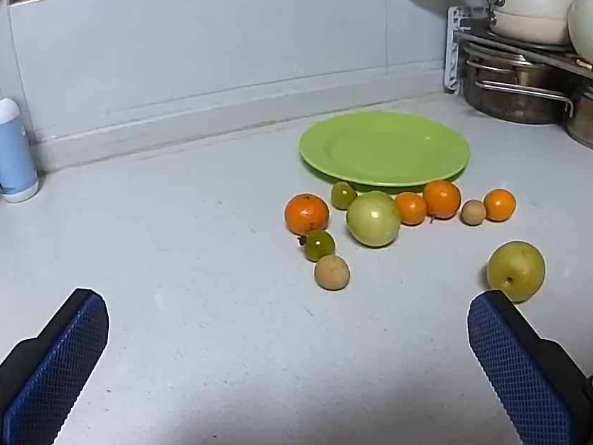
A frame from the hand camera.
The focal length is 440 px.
Suppose a robot labels objects in order along a horizontal pass, and the pale green fruit at (372, 220) gets an earlier label than the yellow-green pear. Did it start at the left or right?

Left

Assuming grippers parked at each side edge of the image and the closer one picks things up, will the right gripper pick up the yellow-green pear?

Yes

